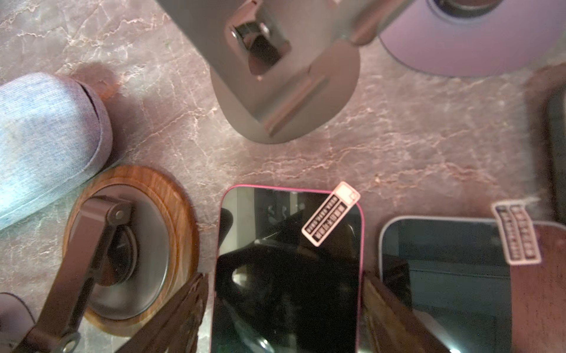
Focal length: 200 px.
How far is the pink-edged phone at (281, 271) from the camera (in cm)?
10.2
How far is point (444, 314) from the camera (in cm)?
8.2
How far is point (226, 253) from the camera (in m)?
0.107
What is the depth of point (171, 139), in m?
0.124
